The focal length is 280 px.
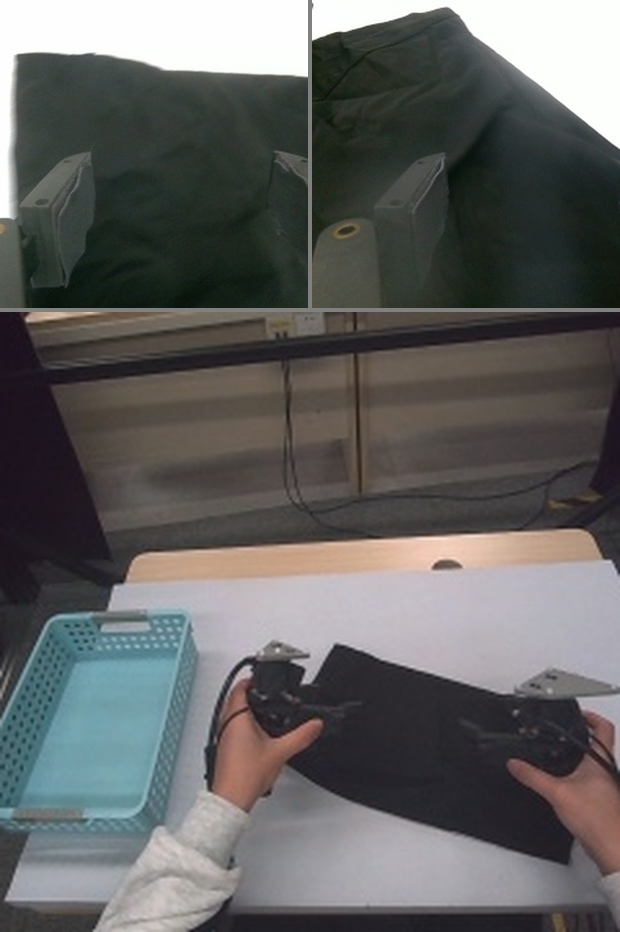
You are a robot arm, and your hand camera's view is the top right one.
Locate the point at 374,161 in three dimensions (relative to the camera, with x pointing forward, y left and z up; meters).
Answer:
(0.200, 0.061, -0.005)

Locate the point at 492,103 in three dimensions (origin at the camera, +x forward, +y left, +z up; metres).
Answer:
(0.201, -0.019, 0.037)

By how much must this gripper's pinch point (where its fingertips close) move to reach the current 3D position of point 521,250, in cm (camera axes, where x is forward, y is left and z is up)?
(2.3, -0.1, -4.1)

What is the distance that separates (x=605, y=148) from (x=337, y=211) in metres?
0.165

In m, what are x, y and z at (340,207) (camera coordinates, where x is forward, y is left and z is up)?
(0.180, 0.074, -0.032)

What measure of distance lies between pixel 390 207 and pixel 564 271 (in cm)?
8.7

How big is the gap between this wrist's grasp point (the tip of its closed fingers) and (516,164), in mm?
62

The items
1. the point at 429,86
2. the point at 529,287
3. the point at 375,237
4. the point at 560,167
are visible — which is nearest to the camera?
the point at 375,237

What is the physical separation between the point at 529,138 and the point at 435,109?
0.075m

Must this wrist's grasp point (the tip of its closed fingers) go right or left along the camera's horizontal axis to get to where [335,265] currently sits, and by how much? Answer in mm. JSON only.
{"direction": "left", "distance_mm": 51}

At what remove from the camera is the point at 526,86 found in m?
0.202

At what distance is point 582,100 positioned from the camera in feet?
0.610

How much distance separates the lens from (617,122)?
0.551 ft

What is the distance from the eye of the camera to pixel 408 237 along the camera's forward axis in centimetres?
6.9

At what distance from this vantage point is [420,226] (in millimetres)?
74

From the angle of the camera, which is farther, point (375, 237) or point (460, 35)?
point (460, 35)

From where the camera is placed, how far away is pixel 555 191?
155 millimetres

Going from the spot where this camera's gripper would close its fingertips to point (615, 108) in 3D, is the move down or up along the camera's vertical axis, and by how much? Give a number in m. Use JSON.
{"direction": "up", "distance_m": 0.037}

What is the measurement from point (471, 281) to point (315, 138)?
0.524 feet

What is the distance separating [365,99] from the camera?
0.789ft

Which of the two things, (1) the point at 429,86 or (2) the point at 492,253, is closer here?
(2) the point at 492,253

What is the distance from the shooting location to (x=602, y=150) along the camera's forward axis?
15.7 cm

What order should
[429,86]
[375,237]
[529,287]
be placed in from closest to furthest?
[375,237] < [529,287] < [429,86]

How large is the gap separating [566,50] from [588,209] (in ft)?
0.467

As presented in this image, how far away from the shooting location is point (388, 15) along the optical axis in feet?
1.027

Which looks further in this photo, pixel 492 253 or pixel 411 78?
pixel 411 78

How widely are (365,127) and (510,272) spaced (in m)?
0.152
